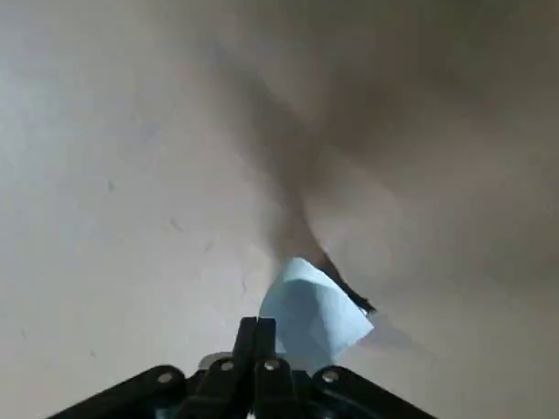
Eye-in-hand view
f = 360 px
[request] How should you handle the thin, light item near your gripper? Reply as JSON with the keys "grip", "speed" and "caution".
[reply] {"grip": "light pinch", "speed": "slow", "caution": "avoid creasing or tearing it"}
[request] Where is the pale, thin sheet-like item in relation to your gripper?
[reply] At the gripper's fingertips
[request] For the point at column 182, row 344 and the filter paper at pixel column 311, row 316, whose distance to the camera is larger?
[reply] That would be the point at column 182, row 344.
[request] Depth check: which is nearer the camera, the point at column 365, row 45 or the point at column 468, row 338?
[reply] The point at column 365, row 45 is nearer the lens.
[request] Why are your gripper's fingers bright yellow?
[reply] The gripper's fingers aren't yellow; they are black.
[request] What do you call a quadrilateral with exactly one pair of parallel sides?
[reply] It is called a trapezoid, or a trapezium in British English.
